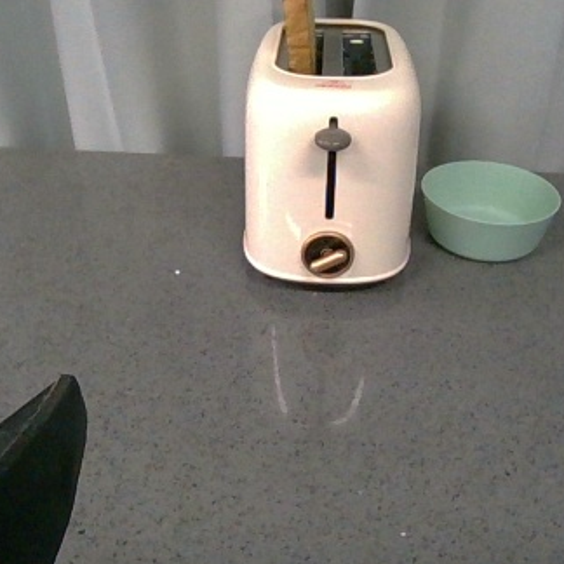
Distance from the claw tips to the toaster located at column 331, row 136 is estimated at 372 millimeters.
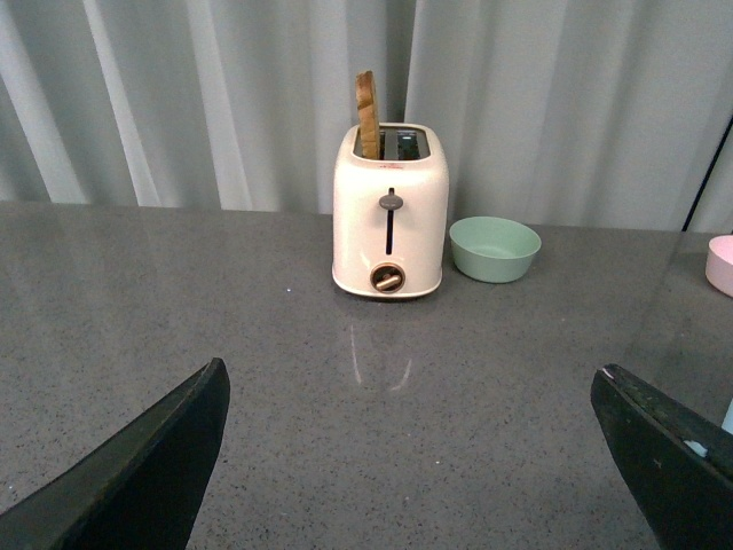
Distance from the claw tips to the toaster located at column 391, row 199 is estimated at 371 millimeters.
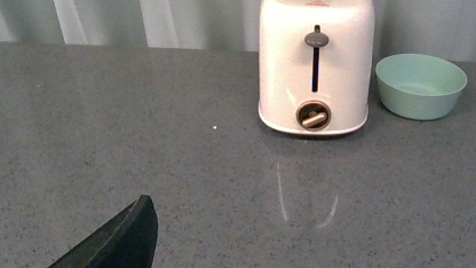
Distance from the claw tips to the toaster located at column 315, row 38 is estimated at 363 millimeters.
